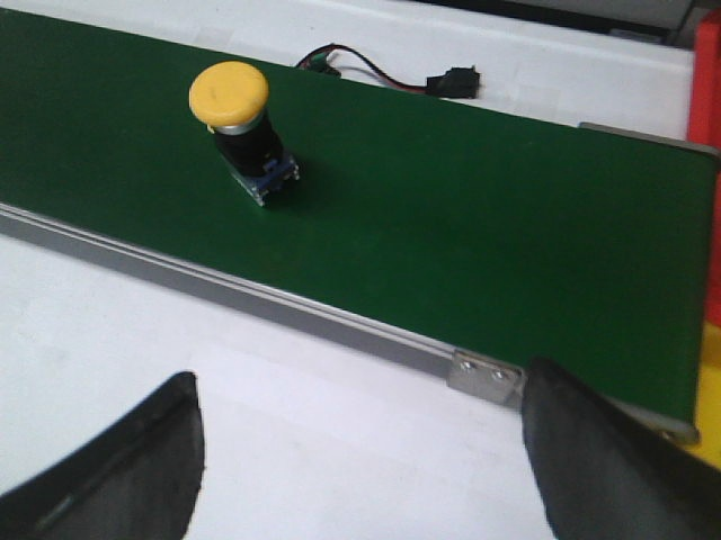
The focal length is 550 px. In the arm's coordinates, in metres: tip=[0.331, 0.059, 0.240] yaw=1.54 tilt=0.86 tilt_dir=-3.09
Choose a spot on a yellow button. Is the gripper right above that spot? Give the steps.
Yellow button: at (229, 95)
Spot straight below the gripper: (408, 504)
Offset right in the picture ≈ -0.065 m
Offset up in the picture ≈ 0.152 m
Picture right, in the arm's axes = (cos(yaw), sin(yaw)) = (cos(1.54), sin(1.54)) = (0.031, 1.000)
Picture up, in the arm's axes = (-sin(yaw), cos(yaw)) = (-1.000, 0.031)
Move = offset right · picture right + offset up · picture up = -0.065 · (0.031, 1.000) + 0.152 · (-1.000, 0.031) = (-0.154, -0.060) m
Goal = tip + move = (0.331, 0.059) + (-0.154, -0.060) = (0.177, -0.001) m
Length of the move = √((-0.154)² + (-0.060)²) = 0.165 m
Lined up (within 0.02 m)? 0.165 ≥ 0.02, so no
